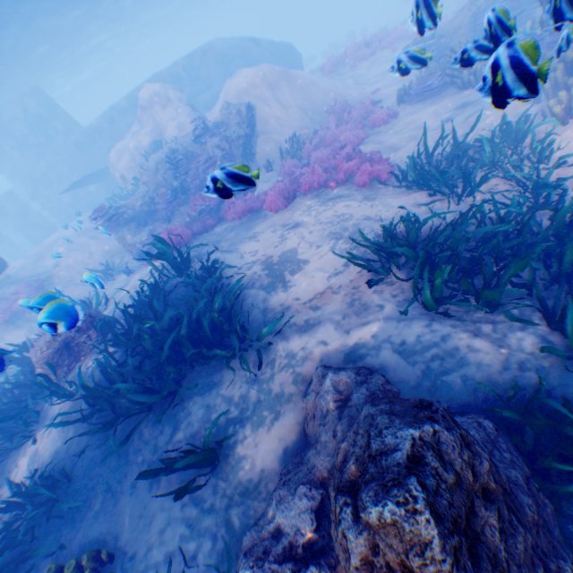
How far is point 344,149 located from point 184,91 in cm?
1979

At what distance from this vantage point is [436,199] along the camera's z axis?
724 cm

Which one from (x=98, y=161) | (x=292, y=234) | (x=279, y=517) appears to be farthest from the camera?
(x=98, y=161)

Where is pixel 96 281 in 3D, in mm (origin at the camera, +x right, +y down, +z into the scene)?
(-3951, -102, 5949)

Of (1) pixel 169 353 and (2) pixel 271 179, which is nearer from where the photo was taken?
(1) pixel 169 353

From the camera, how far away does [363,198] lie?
26.7 ft

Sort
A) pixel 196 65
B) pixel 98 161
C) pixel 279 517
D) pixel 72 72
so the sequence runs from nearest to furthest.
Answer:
pixel 279 517 < pixel 196 65 < pixel 98 161 < pixel 72 72

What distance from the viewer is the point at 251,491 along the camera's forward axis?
4359mm

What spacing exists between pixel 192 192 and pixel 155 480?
35.9ft

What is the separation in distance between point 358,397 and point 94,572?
4847 millimetres

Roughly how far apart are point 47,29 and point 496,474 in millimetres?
35867

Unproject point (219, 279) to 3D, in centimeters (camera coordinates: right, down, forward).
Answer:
(-164, -16, 704)

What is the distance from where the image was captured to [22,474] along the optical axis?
6188 millimetres

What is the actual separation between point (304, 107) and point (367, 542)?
55.3 ft

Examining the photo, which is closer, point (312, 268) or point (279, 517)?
point (279, 517)

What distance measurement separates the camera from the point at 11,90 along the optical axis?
2917cm

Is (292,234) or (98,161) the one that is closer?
(292,234)

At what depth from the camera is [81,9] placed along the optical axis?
22703mm

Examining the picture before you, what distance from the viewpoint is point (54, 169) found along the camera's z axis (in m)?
26.4

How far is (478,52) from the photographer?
4023 millimetres

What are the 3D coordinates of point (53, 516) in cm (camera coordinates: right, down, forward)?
(-406, 400, 499)

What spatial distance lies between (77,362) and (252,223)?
20.9 feet

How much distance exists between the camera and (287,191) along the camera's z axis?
31.1ft
